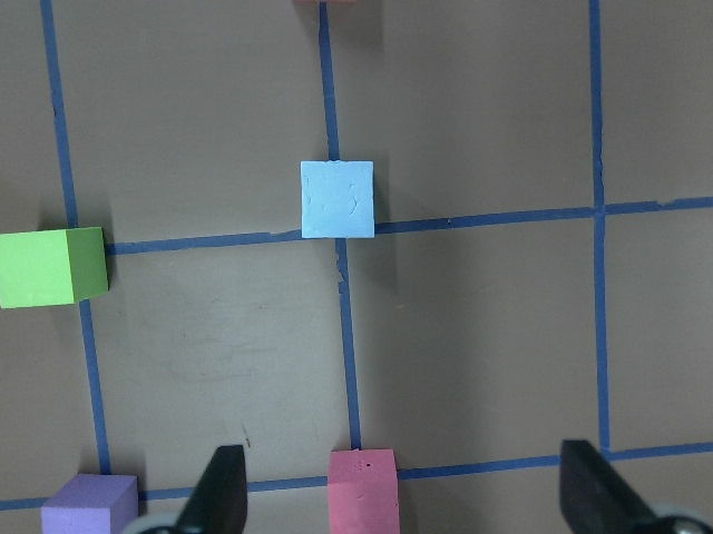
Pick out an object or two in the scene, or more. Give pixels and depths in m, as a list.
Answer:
- pink block [363,490]: 0.438 m

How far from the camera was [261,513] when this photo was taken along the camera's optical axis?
1.644ft

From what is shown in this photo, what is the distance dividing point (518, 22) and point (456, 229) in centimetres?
19.1

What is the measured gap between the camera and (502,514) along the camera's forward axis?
1.659ft

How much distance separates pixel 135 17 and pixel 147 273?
0.226 m

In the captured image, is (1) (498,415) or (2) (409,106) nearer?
(2) (409,106)

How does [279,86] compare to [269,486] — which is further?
[269,486]

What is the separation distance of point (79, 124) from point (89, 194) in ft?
0.205

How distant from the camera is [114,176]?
18.34 inches

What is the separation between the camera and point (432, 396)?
0.492m

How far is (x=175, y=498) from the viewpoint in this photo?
0.498 meters

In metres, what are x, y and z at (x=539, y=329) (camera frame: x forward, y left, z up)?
(0.487, -0.170, -0.057)

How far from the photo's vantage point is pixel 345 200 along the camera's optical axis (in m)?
0.414

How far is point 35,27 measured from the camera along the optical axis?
451 millimetres

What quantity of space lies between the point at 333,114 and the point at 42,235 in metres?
0.261

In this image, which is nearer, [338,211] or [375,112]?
[338,211]

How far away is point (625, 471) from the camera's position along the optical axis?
1.651ft

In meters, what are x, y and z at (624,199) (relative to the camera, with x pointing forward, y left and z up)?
(0.476, -0.244, 0.064)
